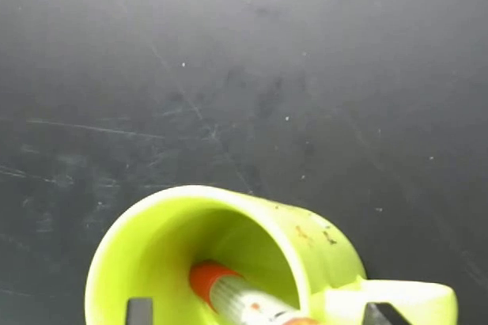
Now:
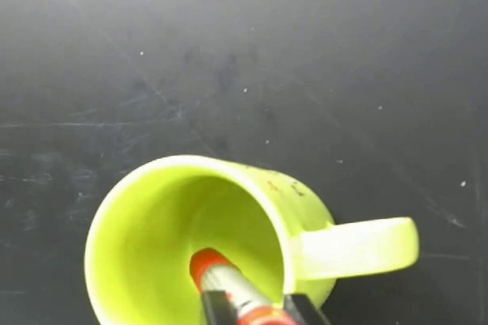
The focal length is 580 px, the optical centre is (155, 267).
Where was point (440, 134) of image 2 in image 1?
out of view
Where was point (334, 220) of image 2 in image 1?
[366, 273]
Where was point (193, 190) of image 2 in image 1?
[215, 220]
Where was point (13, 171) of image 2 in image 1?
[36, 170]
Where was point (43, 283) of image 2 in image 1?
[50, 289]
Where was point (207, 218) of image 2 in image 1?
[228, 249]
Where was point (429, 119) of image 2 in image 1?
[485, 178]
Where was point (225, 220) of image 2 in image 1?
[247, 253]
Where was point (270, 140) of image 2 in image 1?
[307, 175]
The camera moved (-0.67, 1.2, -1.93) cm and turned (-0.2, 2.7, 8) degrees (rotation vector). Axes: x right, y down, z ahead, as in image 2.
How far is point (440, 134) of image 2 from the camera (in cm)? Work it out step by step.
Match in image 1: out of view, so can't triangulate
Depth by eye ≈ 25.8 cm
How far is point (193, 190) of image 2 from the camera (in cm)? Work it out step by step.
Match in image 1: (215, 220)
Lens distortion: small
Without the rotation = (215, 220) rotated by (0.2, -2.7, -8) degrees = (180, 212)
Shift in y = 212 − 190 = 22 px
Pixels from centre = 212 − 267 = -55 px
Depth = (focal length × move down − pixels from centre × move ahead) / shift = (580 × 1.2 − (-55) × (-1.93)) / 22 = (696 − 106.15) / 22 = 589.85 / 22 = 26.8 cm
